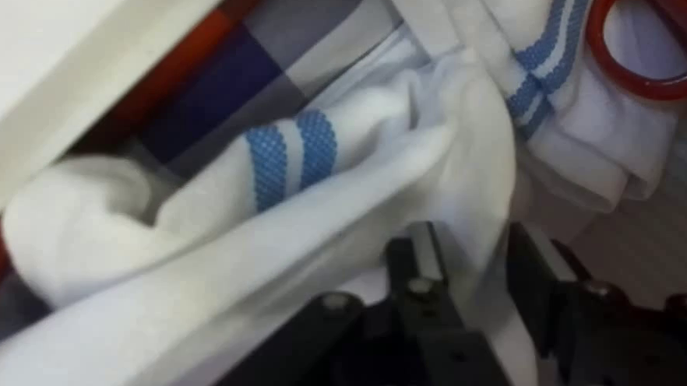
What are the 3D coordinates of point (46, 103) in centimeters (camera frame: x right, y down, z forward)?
(-6.7, -2.0, 13.2)

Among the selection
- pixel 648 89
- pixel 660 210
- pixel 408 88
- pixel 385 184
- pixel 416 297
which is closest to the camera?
pixel 416 297

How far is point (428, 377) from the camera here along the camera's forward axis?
9.3cm

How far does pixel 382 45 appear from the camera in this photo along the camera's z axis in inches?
7.41

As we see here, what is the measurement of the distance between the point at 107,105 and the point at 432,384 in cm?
9.9

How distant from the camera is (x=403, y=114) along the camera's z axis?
6.59 inches

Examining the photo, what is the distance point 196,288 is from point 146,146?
2.47 inches

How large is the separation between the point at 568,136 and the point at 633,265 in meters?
0.18

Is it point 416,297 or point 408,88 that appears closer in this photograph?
point 416,297

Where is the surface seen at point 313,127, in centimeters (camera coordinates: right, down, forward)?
(-0.8, -1.8, 15.6)

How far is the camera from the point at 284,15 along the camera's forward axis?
167mm

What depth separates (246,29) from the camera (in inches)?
6.54

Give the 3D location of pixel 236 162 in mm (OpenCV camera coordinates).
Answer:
(-27, -8, 148)

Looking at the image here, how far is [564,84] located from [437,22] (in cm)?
5.4

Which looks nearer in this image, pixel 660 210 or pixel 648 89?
pixel 648 89

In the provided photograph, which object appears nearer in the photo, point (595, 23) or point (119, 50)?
point (119, 50)

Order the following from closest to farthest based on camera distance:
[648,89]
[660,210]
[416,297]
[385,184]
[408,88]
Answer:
1. [416,297]
2. [385,184]
3. [408,88]
4. [648,89]
5. [660,210]

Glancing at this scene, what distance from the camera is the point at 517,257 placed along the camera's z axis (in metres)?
0.16

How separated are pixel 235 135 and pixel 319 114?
37mm

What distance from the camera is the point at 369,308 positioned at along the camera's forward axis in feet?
0.42

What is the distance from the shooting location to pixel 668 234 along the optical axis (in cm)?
34.8

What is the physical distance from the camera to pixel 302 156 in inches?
6.04

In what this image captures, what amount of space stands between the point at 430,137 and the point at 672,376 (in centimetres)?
8.5
